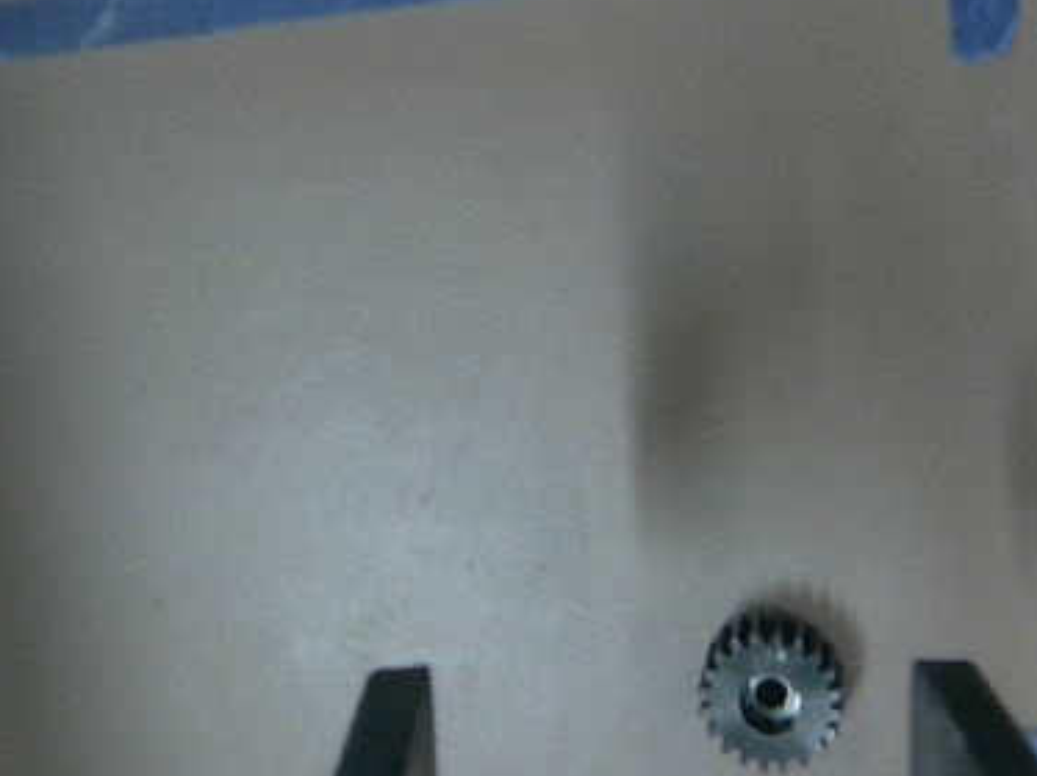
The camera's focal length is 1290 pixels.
Question: would the gear be more than 0.01 m across
Return JSON.
Answer: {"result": true}

Question: How much distance separates the camera from the gear? I need it in meters. Roughly is fine. Return JSON.
Answer: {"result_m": 0.20}

